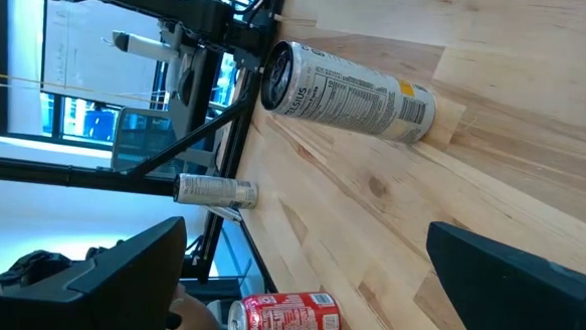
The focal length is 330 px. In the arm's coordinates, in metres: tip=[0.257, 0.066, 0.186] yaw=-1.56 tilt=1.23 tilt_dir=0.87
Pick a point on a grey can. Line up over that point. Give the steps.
Grey can: pixel (321, 90)
Where the gripper would land: right of the picture
Gap right in the picture ≈ -0.090 m
Gap up in the picture ≈ 0.124 m
Picture right, in the arm's axes = (cos(yaw), sin(yaw)) = (cos(-1.56), sin(-1.56)) = (0.011, -1.000)
Picture up, in the arm's axes = (-sin(yaw), cos(yaw)) = (1.000, 0.011)
Move = gap right × picture right + gap up × picture up = -0.090 × (0.011, -1.000) + 0.124 × (1.000, 0.011) = (0.123, 0.091) m
Goal = tip + move = (0.257, 0.066) + (0.123, 0.091) = (0.380, 0.157) m
Distance to move = √(0.123² + 0.091²) = 0.153 m
Lined up before the move (within 0.02 m)? 0.153 ≥ 0.02, so no
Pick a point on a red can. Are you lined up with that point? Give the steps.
Red can: pixel (282, 324)
Where the gripper would land: right of the picture
Gap right in the picture ≈ -0.248 m
Gap up in the picture ≈ -0.060 m
Picture right, in the arm's axes = (cos(yaw), sin(yaw)) = (cos(-1.56), sin(-1.56)) = (0.011, -1.000)
Picture up, in the arm's axes = (-sin(yaw), cos(yaw)) = (1.000, 0.011)
Move = gap right × picture right + gap up × picture up = -0.248 × (0.011, -1.000) + (-0.060) × (1.000, 0.011) = (-0.063, 0.247) m
Goal = tip + move = (0.257, 0.066) + (-0.063, 0.247) = (0.194, 0.313) m
Distance to move = √((-0.063)² + 0.247²) = 0.255 m
Lined up (within 0.02 m)? 0.255 ≥ 0.02, so no
